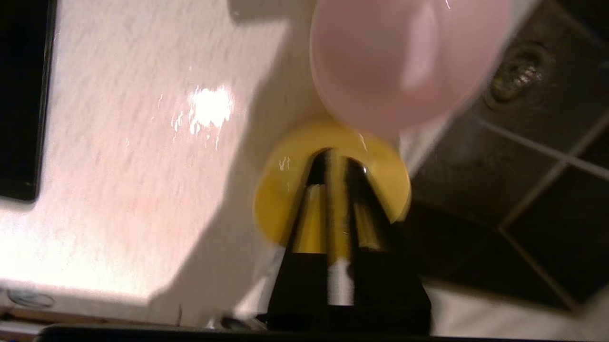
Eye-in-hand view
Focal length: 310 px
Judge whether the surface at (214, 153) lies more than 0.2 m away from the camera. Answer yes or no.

Yes

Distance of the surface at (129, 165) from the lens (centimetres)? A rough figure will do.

Roughly 26 cm.

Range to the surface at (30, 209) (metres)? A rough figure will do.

Depth: 0.26 m.

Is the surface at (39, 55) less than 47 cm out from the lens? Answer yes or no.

Yes

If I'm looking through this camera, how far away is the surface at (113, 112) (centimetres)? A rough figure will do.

The camera is 24 cm from the surface at (113, 112).

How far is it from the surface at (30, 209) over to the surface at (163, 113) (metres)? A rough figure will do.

About 0.14 m, straight-line.

